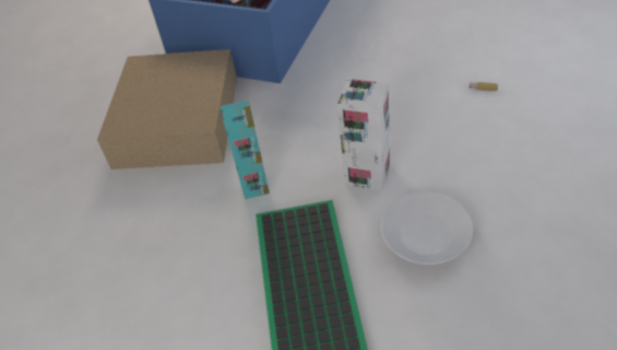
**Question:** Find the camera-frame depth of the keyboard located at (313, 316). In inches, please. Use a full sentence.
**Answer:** The distance from the camera to the keyboard located at (313, 316) comes out to 35.7 inches.

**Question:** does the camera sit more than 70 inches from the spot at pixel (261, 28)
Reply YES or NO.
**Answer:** NO

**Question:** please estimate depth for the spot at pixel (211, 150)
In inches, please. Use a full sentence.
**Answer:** The distance from the camera to the spot at pixel (211, 150) is 44.6 inches.

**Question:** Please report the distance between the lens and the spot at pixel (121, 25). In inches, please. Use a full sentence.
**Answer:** From the lens, the spot at pixel (121, 25) is about 59.4 inches away.

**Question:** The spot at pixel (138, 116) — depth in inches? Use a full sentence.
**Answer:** Along the camera's viewing axis, the spot at pixel (138, 116) is 45.3 inches out.

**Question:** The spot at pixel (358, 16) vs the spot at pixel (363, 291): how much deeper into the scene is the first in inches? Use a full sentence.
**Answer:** The range offset of the spot at pixel (358, 16) beyond the spot at pixel (363, 291) is 19.4 inches.

